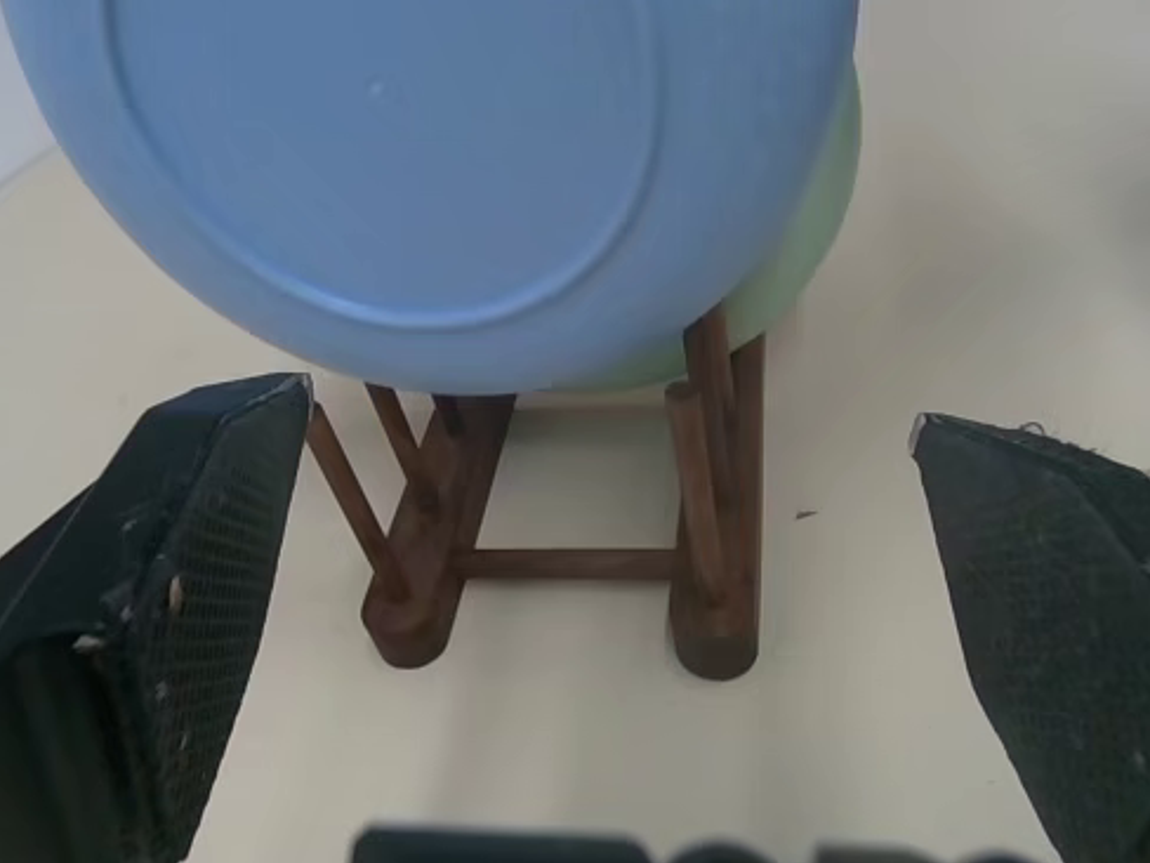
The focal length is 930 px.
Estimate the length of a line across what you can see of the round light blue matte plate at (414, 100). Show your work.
Physical span ≈ 13.9 cm
Endpoints: (41, 100), (833, 100)
Apparent span = 833 - 41 = 792 px
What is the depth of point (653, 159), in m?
0.150
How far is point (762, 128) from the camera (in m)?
0.153
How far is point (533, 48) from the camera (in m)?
0.141
